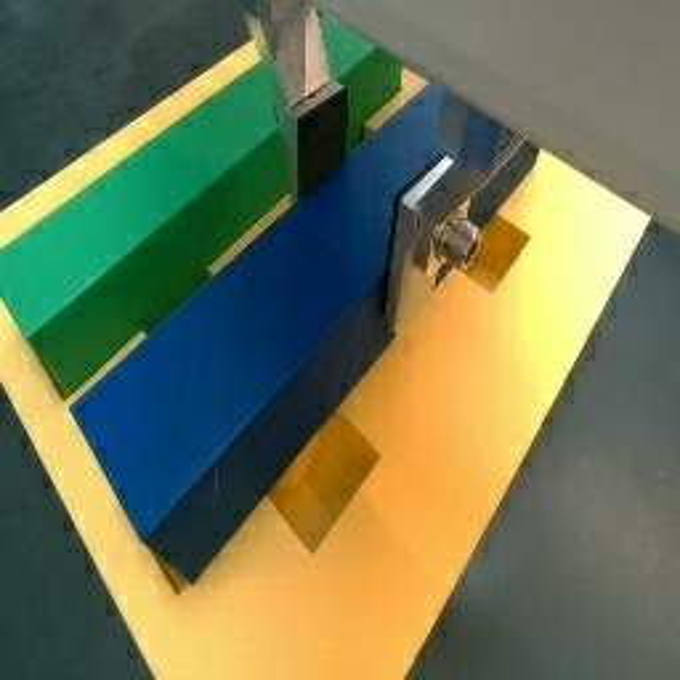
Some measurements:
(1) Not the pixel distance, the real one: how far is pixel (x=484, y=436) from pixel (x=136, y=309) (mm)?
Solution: Approximately 132 millimetres.
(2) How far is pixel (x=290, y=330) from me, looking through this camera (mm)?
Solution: Approximately 114 millimetres.
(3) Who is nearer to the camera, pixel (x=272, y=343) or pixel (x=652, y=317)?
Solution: Pixel (x=272, y=343).
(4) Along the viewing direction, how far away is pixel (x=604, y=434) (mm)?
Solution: Approximately 196 millimetres.
